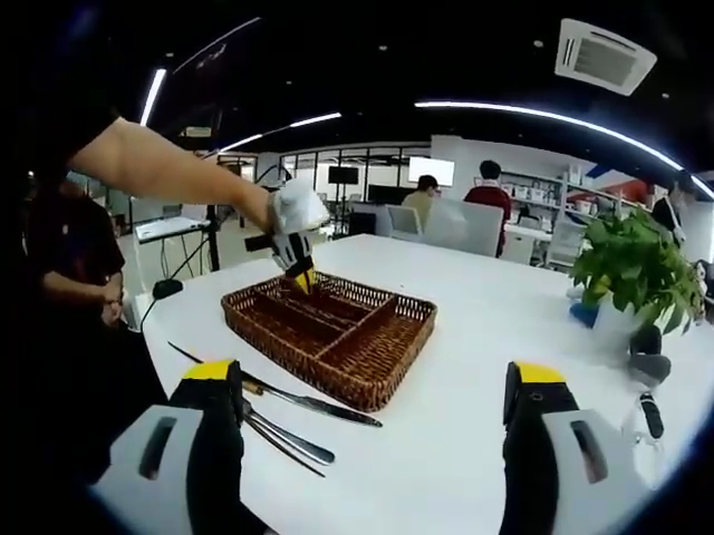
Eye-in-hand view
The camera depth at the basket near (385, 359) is three hundred forty-seven millimetres.
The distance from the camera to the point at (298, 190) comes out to two hundred ninety millimetres.
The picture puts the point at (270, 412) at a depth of two hundred twenty-nine millimetres.
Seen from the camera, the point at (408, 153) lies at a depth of four thousand six hundred thirty-nine millimetres.
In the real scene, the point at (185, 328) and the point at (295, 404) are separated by two hundred ninety-four millimetres, point to point.
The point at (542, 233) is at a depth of two thousand five hundred eighty-three millimetres.
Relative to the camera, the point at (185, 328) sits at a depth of three hundred fifty millimetres.
